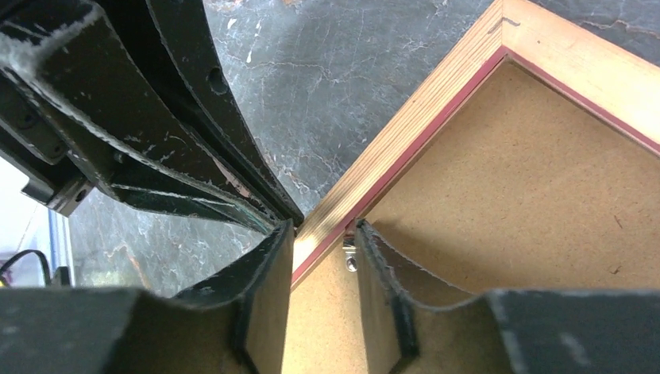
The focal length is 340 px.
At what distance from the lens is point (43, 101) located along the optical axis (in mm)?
82

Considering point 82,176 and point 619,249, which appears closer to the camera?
point 619,249

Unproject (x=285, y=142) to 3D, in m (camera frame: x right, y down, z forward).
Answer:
(-0.027, -0.027, 0.212)

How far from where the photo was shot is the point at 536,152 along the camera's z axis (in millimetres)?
119

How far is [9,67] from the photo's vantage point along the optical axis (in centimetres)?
6.7

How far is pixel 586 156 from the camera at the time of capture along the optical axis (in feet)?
0.367

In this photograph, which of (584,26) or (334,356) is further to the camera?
(334,356)

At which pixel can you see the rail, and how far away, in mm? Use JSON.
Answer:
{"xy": [422, 132], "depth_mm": 133}

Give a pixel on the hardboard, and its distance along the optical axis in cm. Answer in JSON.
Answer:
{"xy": [532, 196], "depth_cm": 11.9}

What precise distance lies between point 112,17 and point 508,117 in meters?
0.130

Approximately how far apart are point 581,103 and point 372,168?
0.074 meters

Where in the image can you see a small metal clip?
(349, 254)

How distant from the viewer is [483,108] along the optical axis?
12.9 centimetres

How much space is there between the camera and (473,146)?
0.428 ft

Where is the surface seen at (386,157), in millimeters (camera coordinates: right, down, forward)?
(23, -12, 141)

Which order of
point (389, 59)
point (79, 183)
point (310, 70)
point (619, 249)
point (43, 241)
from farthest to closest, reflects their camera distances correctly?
point (43, 241)
point (310, 70)
point (389, 59)
point (79, 183)
point (619, 249)

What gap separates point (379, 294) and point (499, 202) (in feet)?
0.244

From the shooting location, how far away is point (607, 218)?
108 mm

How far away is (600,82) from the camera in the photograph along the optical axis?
0.330 ft

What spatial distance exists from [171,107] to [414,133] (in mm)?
89
